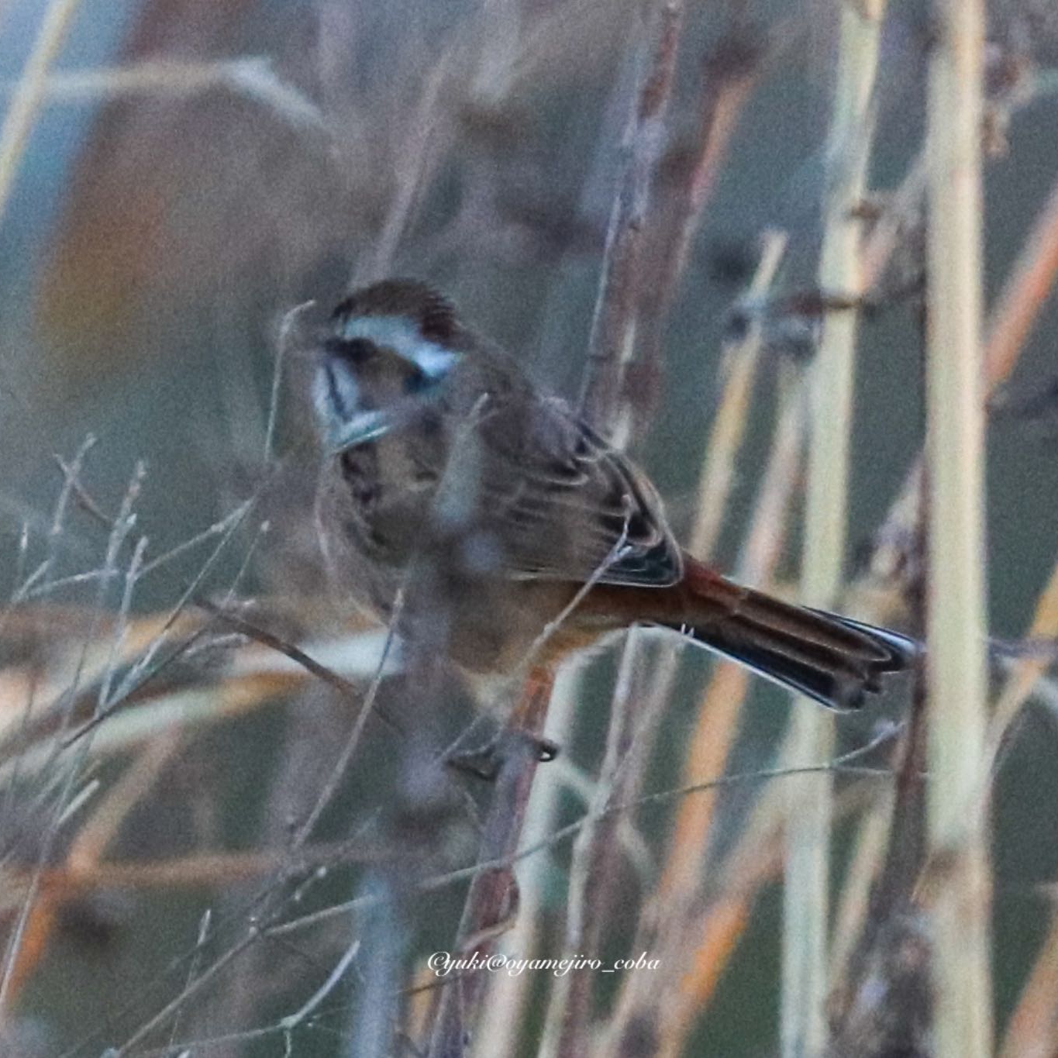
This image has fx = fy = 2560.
the small brown bird at (528, 515), width
Use cm. Just the number. -> 6.5
What's the depth to the small brown bird at (528, 515) in cm? Just the number. -> 59.3
Figure out the length of the small brown bird at (528, 515). Use cm. Just the number. -> 15.5
